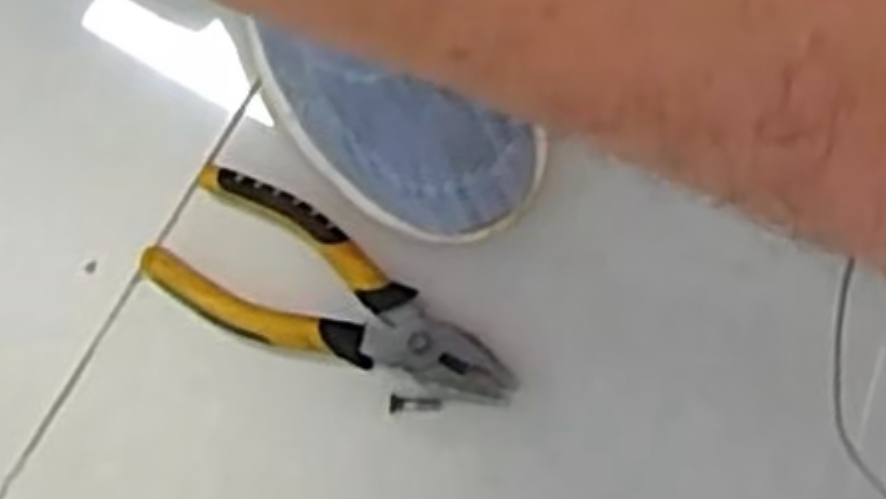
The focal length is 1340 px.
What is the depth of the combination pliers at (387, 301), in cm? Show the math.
Opposite edges: (197, 186), (512, 396)
Actual size parallel to the image plane ~ 16.0 cm
Size in the image = sqrt((512 - 197)**2 + (396 - 186)**2) = 379 px
Depth = focal length * actual size / size in the image = 1340 * 16.0 / 379 = 56.6 cm
